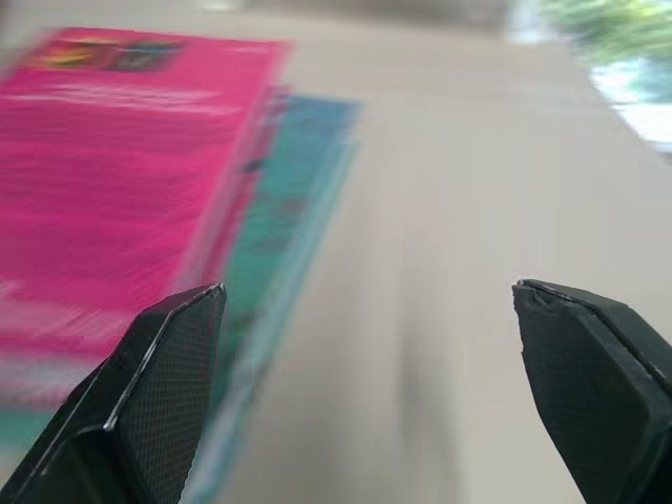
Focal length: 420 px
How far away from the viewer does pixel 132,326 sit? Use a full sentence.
The camera sees pixel 132,326 at a depth of 0.072 metres.
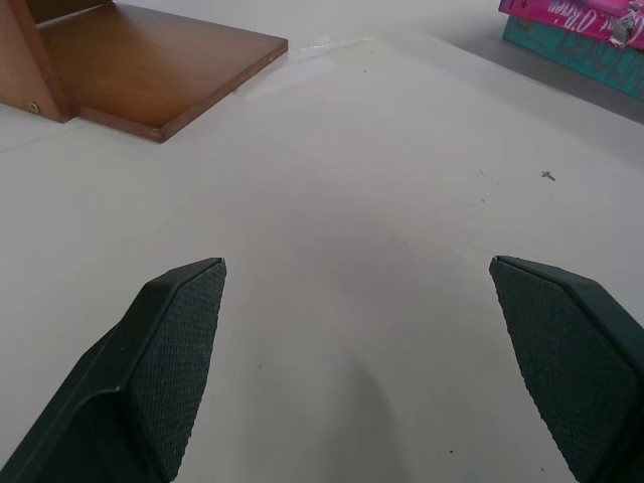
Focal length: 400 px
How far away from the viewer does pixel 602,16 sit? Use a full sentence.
The camera sees pixel 602,16 at a depth of 0.291 metres.
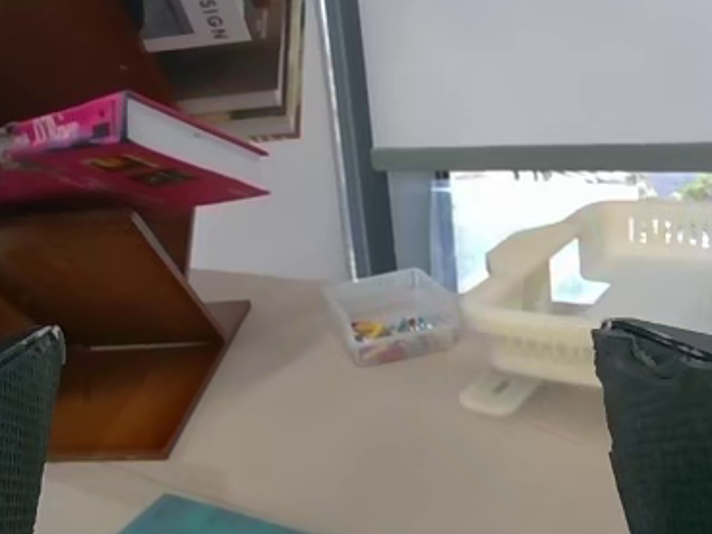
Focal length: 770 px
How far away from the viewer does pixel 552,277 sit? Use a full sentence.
The camera sees pixel 552,277 at a depth of 0.588 metres.
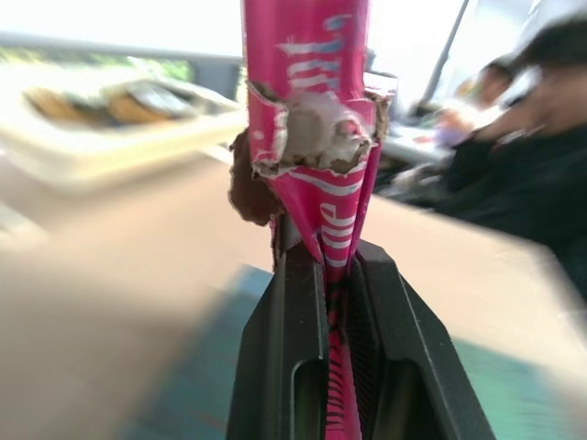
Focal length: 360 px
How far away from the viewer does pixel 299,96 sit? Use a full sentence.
The camera sees pixel 299,96 at a depth of 0.066 metres.
